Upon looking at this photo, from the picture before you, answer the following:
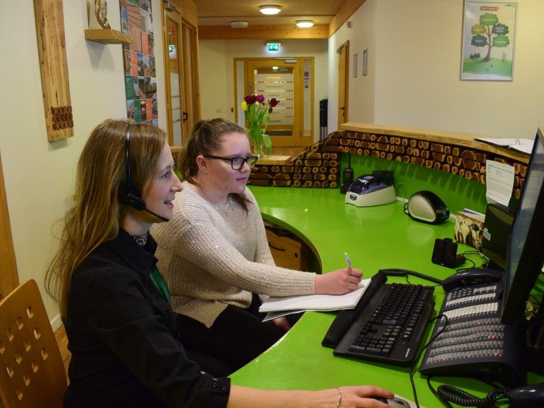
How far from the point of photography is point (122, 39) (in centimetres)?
353

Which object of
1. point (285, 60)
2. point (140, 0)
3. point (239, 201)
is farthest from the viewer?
point (285, 60)

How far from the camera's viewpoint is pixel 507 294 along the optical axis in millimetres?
996

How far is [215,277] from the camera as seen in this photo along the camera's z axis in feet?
5.56

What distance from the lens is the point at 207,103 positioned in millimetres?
11680

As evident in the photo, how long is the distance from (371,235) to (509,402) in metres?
1.27

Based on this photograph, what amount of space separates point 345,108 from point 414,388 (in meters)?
7.02

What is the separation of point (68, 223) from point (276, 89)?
11254 millimetres

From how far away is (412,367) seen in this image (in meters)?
1.12

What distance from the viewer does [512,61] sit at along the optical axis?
16.9ft

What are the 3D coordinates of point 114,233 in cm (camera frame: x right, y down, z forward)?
(-34, 6, 108)

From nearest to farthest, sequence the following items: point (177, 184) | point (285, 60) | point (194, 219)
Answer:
1. point (177, 184)
2. point (194, 219)
3. point (285, 60)

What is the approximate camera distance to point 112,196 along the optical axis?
108 centimetres

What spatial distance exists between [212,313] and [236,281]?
160 mm

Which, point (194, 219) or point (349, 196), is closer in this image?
point (194, 219)

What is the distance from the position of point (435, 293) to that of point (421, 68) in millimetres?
4211

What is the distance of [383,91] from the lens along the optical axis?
17.5 ft

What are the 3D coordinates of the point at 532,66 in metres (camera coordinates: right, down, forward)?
(2.73, -1.44, 5.20)

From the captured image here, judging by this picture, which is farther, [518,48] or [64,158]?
[518,48]

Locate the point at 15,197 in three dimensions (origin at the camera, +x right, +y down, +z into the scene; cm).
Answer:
(-131, -3, 258)

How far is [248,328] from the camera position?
163 centimetres

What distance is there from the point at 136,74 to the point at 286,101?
26.0 ft

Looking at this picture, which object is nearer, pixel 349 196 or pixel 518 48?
pixel 349 196
